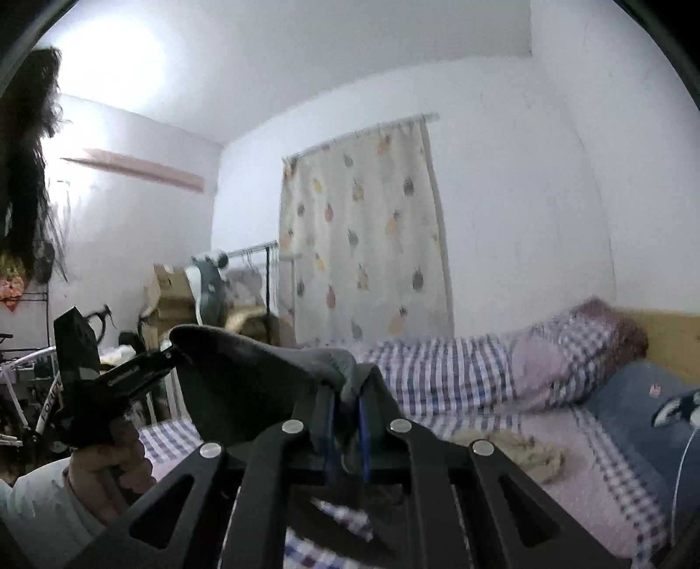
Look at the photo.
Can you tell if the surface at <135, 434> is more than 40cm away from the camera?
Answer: no
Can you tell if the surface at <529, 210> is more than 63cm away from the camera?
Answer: yes
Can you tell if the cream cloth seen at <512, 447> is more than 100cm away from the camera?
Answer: no
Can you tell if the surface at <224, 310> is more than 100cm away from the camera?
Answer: yes
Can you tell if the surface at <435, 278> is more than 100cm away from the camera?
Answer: yes
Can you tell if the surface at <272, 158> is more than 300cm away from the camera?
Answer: no
